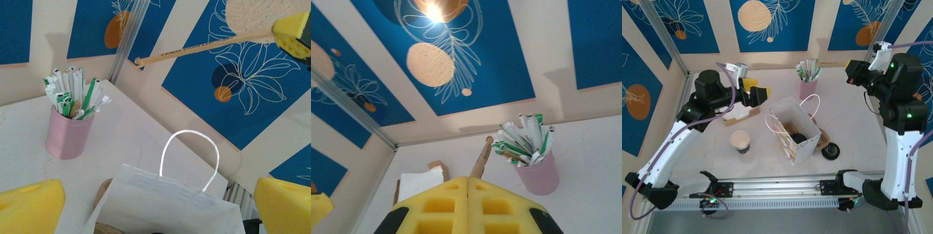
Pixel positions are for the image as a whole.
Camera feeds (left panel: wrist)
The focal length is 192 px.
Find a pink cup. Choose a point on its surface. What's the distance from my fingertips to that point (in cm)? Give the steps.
Where the fingertips would meet: pixel (159, 187), depth: about 9.4 cm
Pink cup: pixel (68, 136), depth: about 47.1 cm
Forward = object depth - fingertip depth = 47.1 - 9.4 = 37.7 cm
Right of the fingertips: about -21.8 cm
Down from the fingertips: about 1.5 cm
Distance = sqrt(forward^2 + right^2 + down^2) = sqrt(37.7^2 + (-21.8)^2 + 1.5^2) = 43.6 cm
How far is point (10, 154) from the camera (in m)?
0.474
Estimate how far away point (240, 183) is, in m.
0.781
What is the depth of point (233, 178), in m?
0.790
